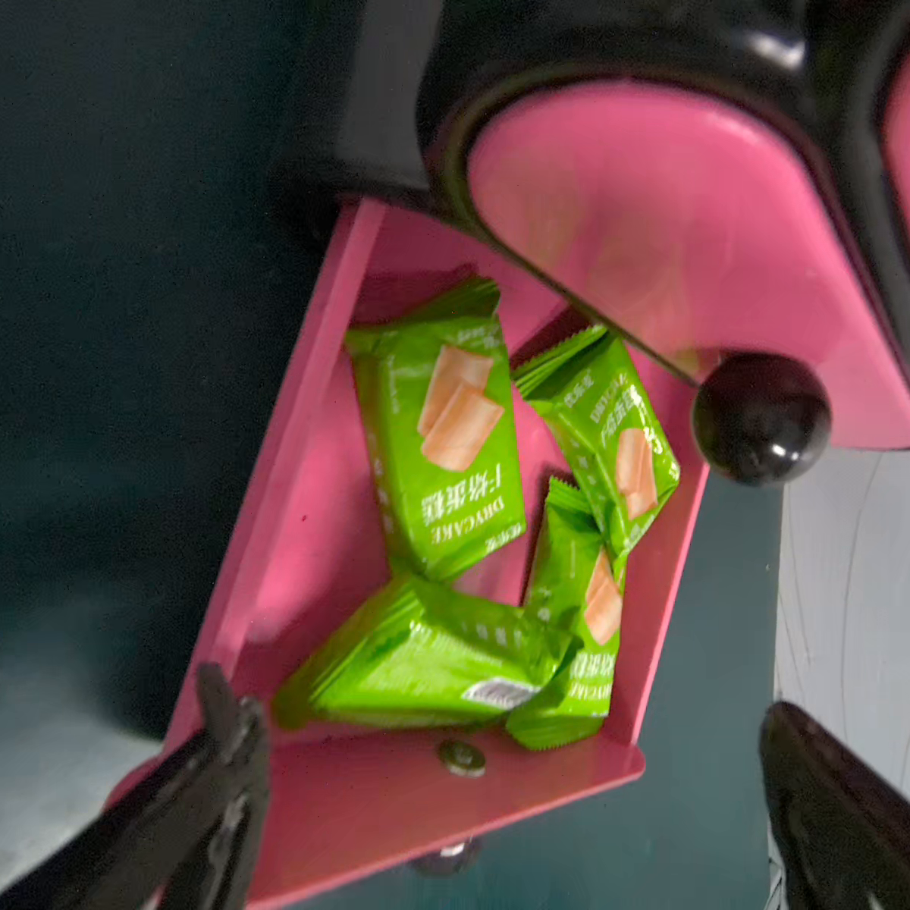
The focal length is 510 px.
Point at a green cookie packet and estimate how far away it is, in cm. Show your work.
Pixel: (431, 365)
Edges: (420, 309), (472, 565)
Size in pixels = sqrt((472 - 420)^2 + (565 - 309)^2) = 261 px
Actual size ≈ 6.8 cm
Depth = focal length * actual size / size in pixels = 510 * 6.8 / 261 = 13.3 cm
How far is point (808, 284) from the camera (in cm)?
8.0
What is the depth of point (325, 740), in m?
0.141
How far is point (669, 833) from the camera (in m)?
0.322
